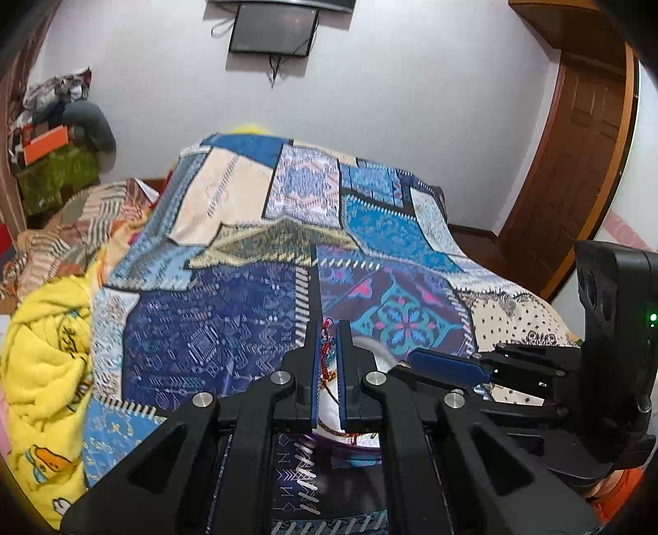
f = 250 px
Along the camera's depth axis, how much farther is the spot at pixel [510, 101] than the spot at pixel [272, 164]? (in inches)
about 23.7 inches

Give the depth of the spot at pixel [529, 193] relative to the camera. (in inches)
about 61.2 inches

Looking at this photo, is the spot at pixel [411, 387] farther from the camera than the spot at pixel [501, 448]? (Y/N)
Y

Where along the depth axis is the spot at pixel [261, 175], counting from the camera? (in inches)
about 22.1 inches

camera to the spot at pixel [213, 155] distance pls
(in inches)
about 19.9 inches

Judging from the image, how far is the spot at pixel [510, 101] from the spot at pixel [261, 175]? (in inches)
about 74.9 inches

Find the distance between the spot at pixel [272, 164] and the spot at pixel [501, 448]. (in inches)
about 26.3 inches

